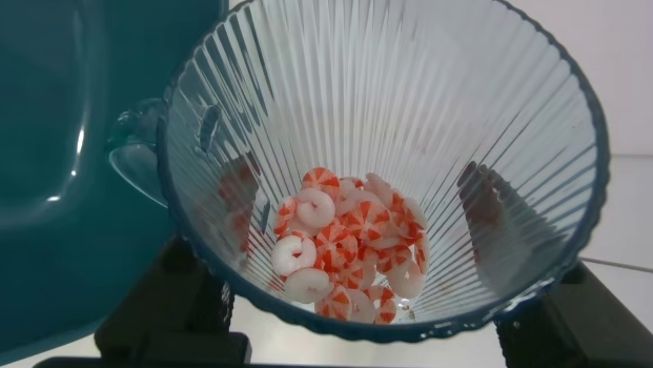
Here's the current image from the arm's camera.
- Which sits further from the lens, the point at x=39, y=326 or the point at x=624, y=192?
- The point at x=624, y=192.
- Which sits further from the lens, the point at x=135, y=261 or the point at x=111, y=102?
- The point at x=111, y=102.
- Which sits further from the lens, the point at x=27, y=335 or the point at x=75, y=195?
- The point at x=75, y=195.
